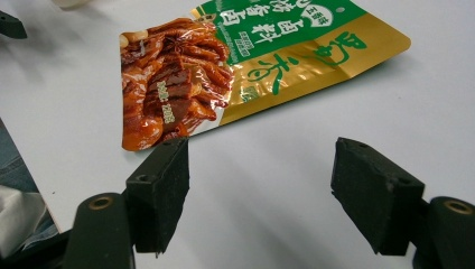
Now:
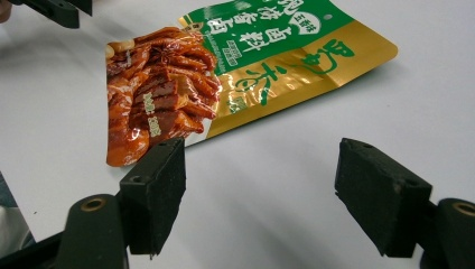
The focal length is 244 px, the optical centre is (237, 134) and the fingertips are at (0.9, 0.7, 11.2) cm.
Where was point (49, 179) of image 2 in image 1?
[66, 162]
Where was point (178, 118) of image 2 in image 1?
[192, 106]
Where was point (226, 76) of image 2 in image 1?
[239, 66]
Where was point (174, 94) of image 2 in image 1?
[187, 83]
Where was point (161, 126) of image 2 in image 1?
[175, 113]
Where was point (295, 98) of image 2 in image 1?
[307, 88]
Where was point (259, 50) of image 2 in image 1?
[271, 42]
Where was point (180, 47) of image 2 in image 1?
[193, 38]
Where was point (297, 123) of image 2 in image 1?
[308, 113]
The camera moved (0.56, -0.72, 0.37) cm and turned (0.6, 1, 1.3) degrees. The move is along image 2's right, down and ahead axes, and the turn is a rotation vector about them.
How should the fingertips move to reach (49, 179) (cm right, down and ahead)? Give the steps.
In image 1: (66, 162)
Lens distortion: small
With the camera's turn undone = (66, 162) rotated by (-0.6, -1, -1.3) degrees = (60, 169)
Parallax in x = 60 - 49 = 11 px
Pixels from centre = 60 - 237 = -177 px
Depth = (focal length * move right - pixels from centre * move ahead) / parallax = (244 * 0.56 - (-177) * 0.37) / 11 = (136.64 - (-65.49)) / 11 = 202.13 / 11 = 18.4 cm
Right of the camera: about -14.3 cm
Down from the camera: about 3.5 cm
From the fingertips = (right, down, depth) - fingertips = (-14.3, 3.5, 18.4) - (0.9, 0.7, 11.2) = (-15.2, 2.8, 7.2) cm
Between the fingers? no
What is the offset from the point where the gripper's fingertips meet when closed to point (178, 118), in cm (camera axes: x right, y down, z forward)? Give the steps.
In image 1: (192, 106)
Lens distortion: small
With the camera's turn undone = (192, 106) rotated by (-0.6, -1, -1.3) degrees = (187, 110)
Parallax in x = 187 - 178 = 9 px, too small to triangulate
Depth by eye: about 18.8 cm
Right of the camera = (x - centre x) * depth / focal length = (178 - 237) * 18.8 / 244 = -4.5 cm
Down from the camera = (y - centre y) * depth / focal length = (118 - 134) * 18.8 / 244 = -1.2 cm
From the fingertips = (right, down, depth) - fingertips = (-4.5, -1.2, 18.8) - (0.9, 0.7, 11.2) = (-5.4, -1.9, 7.6) cm
Between the fingers? no
